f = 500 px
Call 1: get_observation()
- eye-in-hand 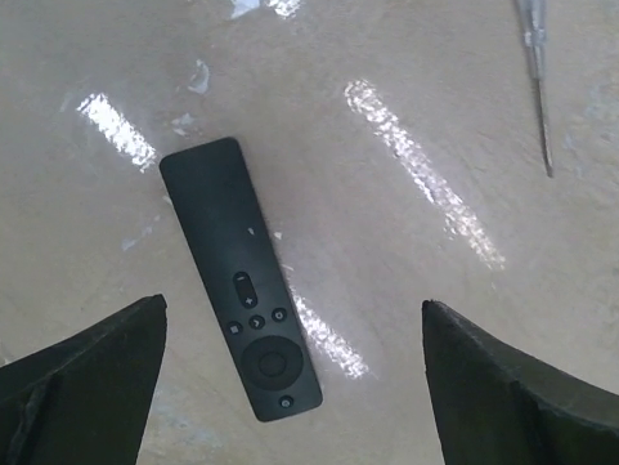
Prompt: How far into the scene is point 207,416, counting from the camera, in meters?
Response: ~0.281 meters

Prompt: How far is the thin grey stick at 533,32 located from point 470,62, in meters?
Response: ~0.033 meters

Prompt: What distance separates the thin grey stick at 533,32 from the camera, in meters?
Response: ~0.236 meters

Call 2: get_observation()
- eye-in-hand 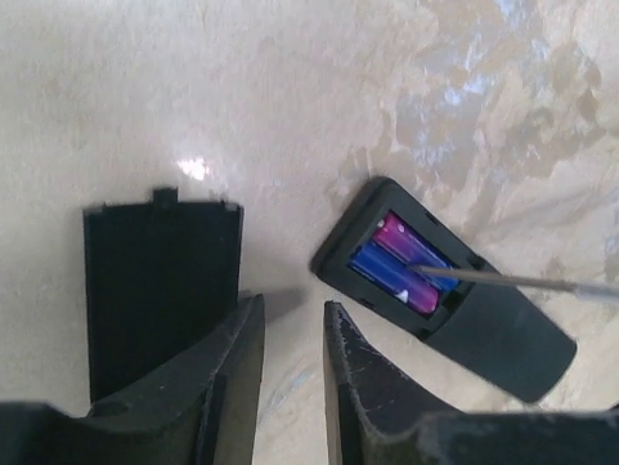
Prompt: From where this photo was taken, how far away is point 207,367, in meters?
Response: ~0.093 meters

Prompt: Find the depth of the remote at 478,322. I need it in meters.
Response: ~0.186 meters

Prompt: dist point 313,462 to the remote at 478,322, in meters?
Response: ~0.082 meters

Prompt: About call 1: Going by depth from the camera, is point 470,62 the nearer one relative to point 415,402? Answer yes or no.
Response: Yes

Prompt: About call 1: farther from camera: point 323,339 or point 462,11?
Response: Point 323,339

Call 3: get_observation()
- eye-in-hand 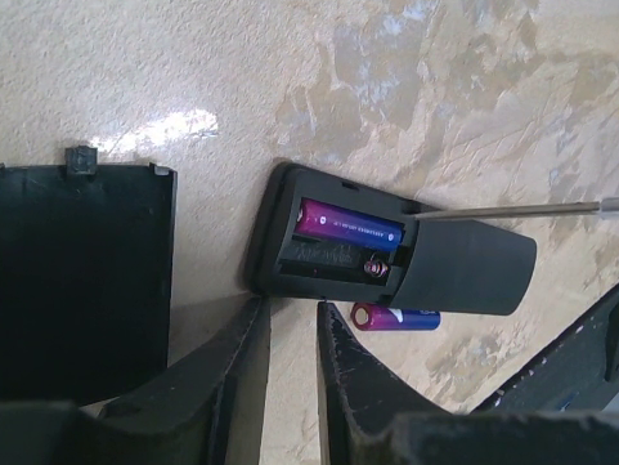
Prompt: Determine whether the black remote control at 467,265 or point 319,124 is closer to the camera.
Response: Point 319,124

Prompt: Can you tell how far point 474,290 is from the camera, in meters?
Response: ~0.199 meters

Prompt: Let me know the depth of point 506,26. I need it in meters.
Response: ~0.178 meters

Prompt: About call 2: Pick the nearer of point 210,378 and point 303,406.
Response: Point 210,378

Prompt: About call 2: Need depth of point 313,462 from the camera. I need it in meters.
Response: ~0.189 meters

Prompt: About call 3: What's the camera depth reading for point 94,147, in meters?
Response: ~0.107 meters

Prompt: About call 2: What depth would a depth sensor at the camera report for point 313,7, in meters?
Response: ~0.129 meters

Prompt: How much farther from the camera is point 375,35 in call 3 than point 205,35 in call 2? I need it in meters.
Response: 0.025 meters

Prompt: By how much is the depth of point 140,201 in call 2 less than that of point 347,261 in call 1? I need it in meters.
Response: 0.137 meters

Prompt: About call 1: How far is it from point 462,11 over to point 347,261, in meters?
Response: ~0.132 meters

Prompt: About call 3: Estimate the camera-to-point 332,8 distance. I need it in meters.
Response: ~0.132 meters

